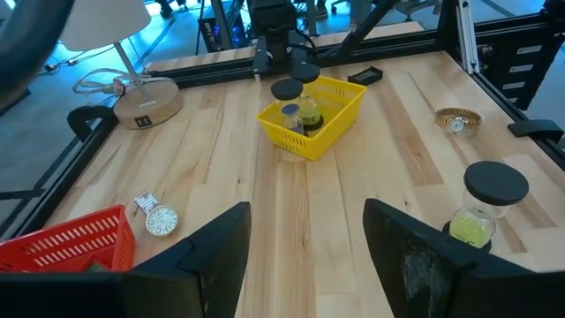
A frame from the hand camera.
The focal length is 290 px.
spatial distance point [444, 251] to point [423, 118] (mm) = 453
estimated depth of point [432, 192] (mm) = 362
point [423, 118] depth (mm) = 467
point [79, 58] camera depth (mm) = 3441
